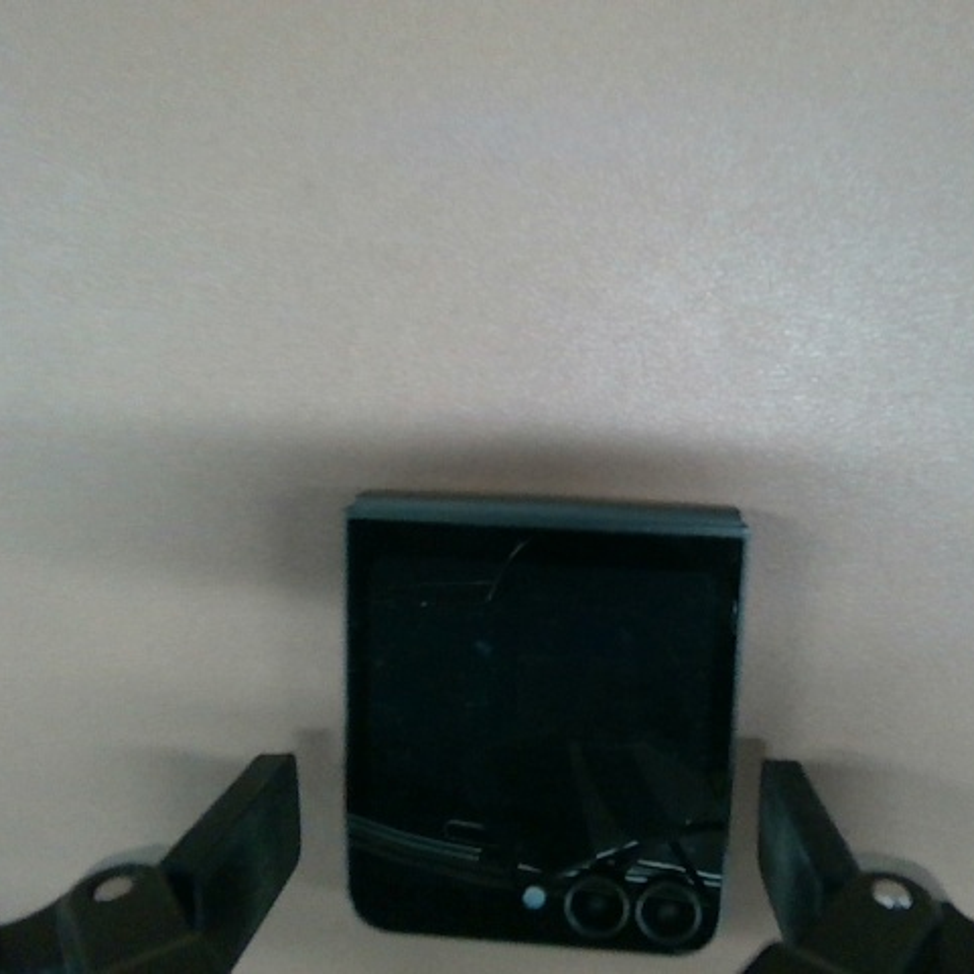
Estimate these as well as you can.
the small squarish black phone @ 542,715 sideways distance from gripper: 3 millimeters right.
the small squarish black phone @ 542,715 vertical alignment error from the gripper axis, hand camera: 23 millimeters up.
